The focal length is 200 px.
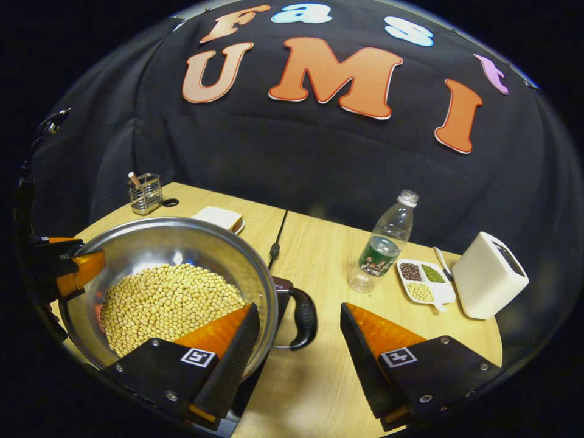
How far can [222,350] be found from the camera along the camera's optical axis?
76mm

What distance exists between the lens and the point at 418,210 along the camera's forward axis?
577 mm

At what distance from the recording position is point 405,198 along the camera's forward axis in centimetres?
25.5

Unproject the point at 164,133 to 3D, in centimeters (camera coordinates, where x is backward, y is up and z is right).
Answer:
(-60.8, 40.5, -53.3)

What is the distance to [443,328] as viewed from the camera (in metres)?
0.246

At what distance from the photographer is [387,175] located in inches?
21.36

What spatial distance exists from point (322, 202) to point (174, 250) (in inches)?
19.75

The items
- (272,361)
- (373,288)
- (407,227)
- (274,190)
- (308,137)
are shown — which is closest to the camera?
(272,361)

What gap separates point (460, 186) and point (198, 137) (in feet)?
3.138

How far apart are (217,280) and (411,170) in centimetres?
61.1

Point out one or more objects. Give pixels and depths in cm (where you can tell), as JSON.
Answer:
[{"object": "sandwich", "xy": [219, 217], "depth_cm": 40.1}, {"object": "wooden table", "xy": [328, 243], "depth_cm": 47.6}, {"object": "dark induction cooktop", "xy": [283, 284], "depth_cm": 31.9}, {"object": "wire holder", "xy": [145, 193]}, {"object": "steel pot", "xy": [170, 228], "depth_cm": 22.9}, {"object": "plastic bottle", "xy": [386, 243], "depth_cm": 28.5}]

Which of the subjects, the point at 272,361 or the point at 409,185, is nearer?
the point at 272,361

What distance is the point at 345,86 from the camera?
0.413 m

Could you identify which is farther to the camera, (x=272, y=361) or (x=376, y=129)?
(x=376, y=129)

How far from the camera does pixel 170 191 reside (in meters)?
0.553

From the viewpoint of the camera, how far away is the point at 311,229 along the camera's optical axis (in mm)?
524

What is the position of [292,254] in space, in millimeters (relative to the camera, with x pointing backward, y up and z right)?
(-409, -86, 2)

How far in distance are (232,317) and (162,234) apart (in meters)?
0.185
